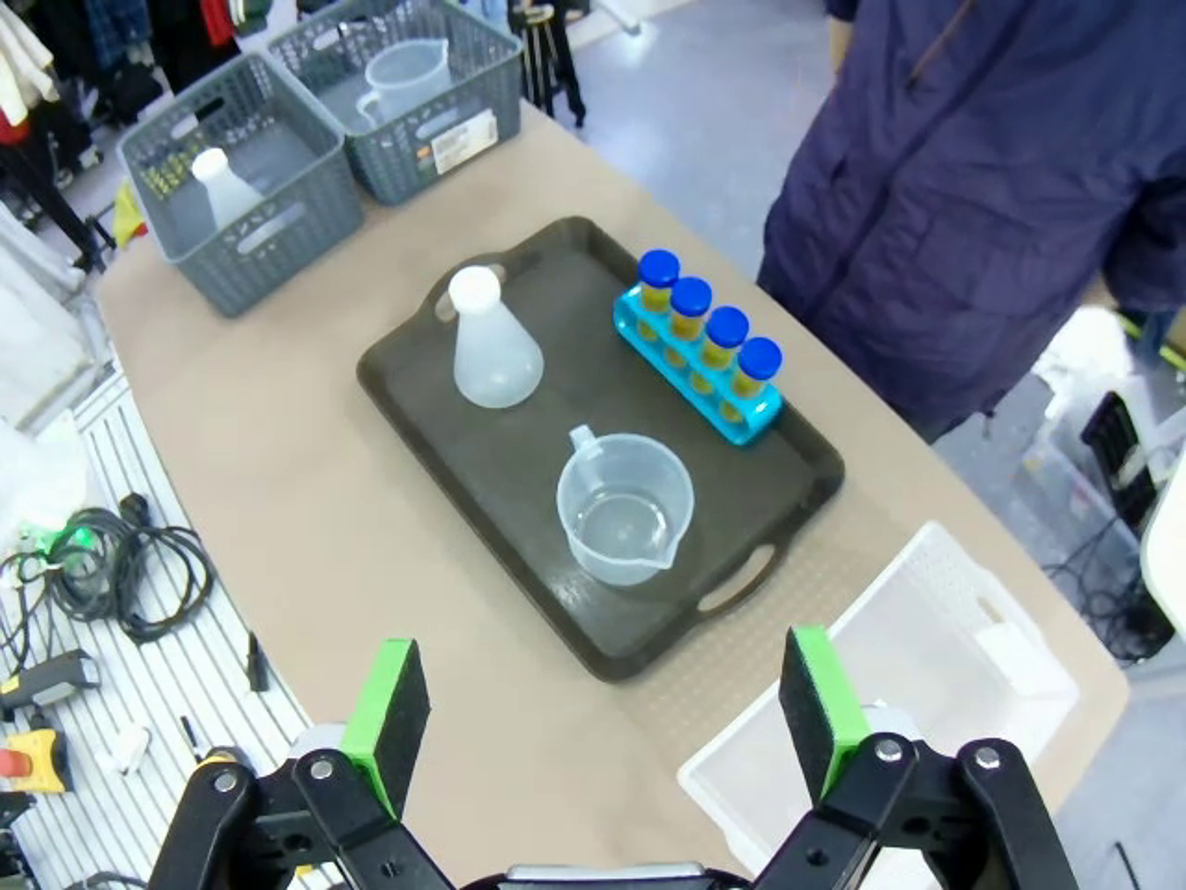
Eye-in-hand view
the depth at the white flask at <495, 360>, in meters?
approx. 0.559 meters

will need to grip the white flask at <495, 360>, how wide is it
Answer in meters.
approx. 0.064 meters

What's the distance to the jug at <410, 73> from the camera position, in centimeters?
approx. 70.4 centimeters

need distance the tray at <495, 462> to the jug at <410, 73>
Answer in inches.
approx. 19.7 inches

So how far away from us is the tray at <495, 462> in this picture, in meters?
approx. 0.599 meters

